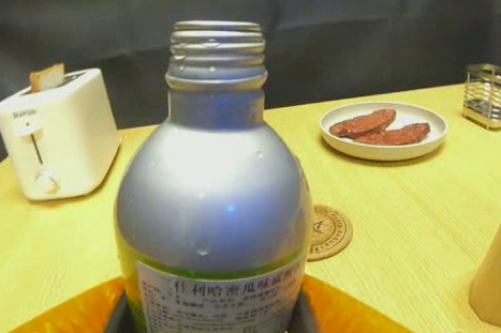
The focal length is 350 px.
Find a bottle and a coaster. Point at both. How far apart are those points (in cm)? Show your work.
Bottle: pixel (211, 211), depth ≈ 8.5 cm
Coaster: pixel (328, 231), depth ≈ 30.6 cm
Difference in the image plane ≈ 13.4 cm
Depth difference = 30.6 - 8.5 = 22.1 cm
Total distance = √(difference in the image plane² + depth difference²) = √(13.4² + 22.1²) = 25.8 cm
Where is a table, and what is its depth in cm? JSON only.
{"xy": [439, 244], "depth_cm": 25.8}
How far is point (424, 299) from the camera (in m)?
0.203
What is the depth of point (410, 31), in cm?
71.5
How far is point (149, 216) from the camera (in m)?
0.089
